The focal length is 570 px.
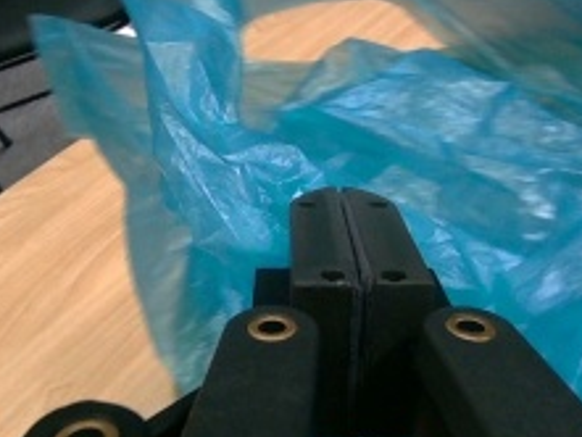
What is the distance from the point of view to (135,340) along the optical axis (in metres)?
0.368

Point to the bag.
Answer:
[570, 167]

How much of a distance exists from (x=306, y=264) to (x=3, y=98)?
5.716 ft

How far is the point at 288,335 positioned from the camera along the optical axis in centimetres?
7.2

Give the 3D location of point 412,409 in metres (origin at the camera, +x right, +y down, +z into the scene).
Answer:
(0.018, 0.028, 0.084)

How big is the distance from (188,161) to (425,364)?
10.9cm

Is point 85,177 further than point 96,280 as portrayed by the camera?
Yes

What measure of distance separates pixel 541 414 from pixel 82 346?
0.354m

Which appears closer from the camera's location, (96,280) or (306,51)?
(96,280)

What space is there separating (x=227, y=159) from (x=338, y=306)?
0.096 m

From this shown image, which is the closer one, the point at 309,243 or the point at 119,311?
the point at 309,243

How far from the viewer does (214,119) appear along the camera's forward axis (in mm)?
174

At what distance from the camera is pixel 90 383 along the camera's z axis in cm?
35.0

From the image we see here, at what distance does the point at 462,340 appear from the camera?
0.073 meters

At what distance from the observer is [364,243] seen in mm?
94

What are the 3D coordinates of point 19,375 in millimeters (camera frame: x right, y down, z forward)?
(-172, 99, 359)

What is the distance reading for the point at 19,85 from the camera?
1.622 m

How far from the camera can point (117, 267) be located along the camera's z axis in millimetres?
409
